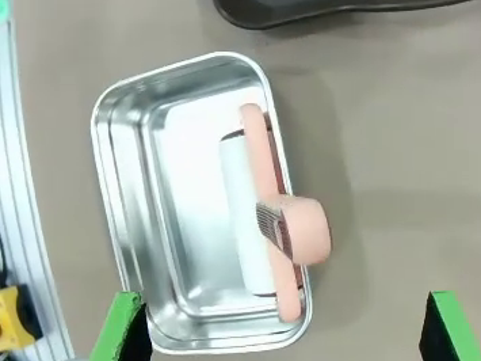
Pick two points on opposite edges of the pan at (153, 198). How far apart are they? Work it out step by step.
Real size ≈ 18.4 cm
Edges: (171, 65), (228, 351)
Size in pixels = sqrt((228 - 171)^2 + (351 - 65)^2) = 292 px
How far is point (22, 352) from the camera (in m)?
0.60
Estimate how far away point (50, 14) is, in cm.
38.0
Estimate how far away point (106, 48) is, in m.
0.37
